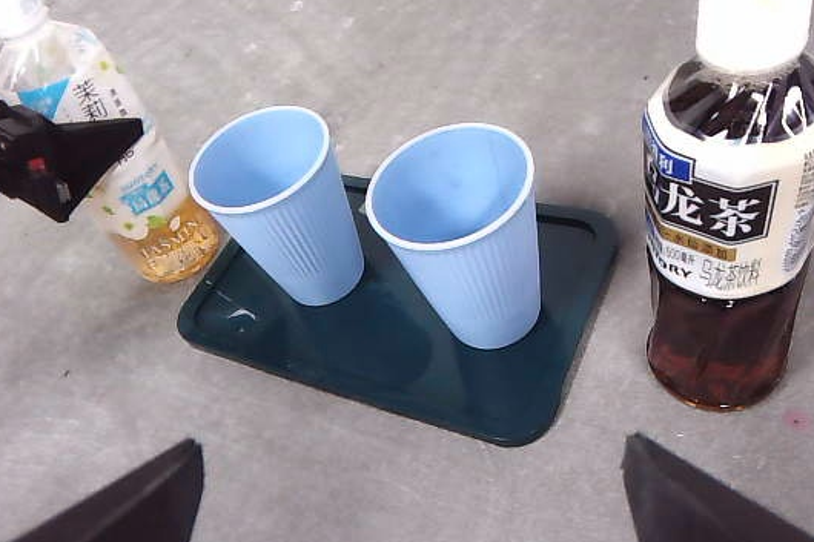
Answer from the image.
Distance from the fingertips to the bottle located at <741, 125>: 15.7 cm.
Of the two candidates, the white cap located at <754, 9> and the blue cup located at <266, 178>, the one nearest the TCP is the white cap.
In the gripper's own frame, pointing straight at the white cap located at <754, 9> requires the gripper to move up.
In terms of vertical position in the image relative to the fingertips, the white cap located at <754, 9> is further up.
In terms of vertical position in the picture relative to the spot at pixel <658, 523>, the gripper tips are further up.
